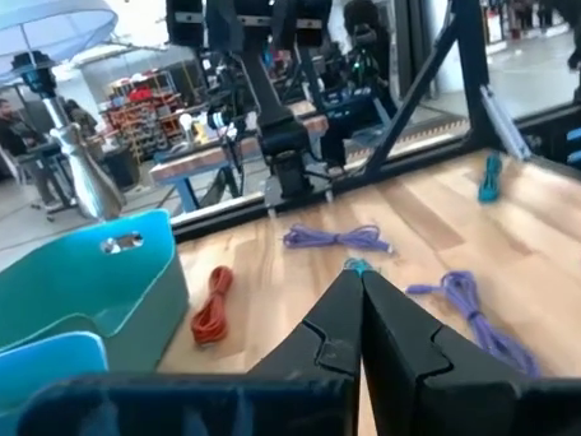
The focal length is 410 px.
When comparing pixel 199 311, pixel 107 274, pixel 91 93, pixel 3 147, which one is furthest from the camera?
pixel 3 147

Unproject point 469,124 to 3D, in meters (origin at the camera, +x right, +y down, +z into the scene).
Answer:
(0.340, -0.177, 0.756)

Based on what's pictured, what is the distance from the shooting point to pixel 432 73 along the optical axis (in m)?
0.740

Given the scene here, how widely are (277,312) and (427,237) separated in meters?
0.206

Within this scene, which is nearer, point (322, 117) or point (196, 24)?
point (196, 24)

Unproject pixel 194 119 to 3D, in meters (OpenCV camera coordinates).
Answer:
(-0.465, -0.483, 2.078)

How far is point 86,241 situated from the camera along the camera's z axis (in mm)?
555

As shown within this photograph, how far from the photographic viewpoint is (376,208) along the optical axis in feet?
2.101

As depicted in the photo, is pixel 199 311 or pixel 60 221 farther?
pixel 60 221

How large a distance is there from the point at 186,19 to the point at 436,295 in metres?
0.406

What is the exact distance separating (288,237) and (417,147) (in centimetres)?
36.0

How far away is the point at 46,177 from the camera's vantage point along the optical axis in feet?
16.527

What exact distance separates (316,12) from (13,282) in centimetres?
48.0

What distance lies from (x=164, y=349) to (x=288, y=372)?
44.5 centimetres

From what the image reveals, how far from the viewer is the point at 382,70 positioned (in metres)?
2.429

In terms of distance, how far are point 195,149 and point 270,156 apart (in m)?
1.284

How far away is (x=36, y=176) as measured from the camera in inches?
197.81

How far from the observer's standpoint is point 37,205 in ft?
16.828

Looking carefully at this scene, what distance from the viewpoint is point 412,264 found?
0.456 m

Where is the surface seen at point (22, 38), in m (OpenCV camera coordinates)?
(-0.326, -0.219, 0.535)

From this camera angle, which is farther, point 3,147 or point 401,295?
point 3,147

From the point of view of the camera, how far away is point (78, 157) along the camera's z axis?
62.5 cm

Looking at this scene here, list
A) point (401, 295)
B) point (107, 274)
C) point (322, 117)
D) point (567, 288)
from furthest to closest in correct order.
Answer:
point (322, 117) > point (107, 274) > point (567, 288) > point (401, 295)
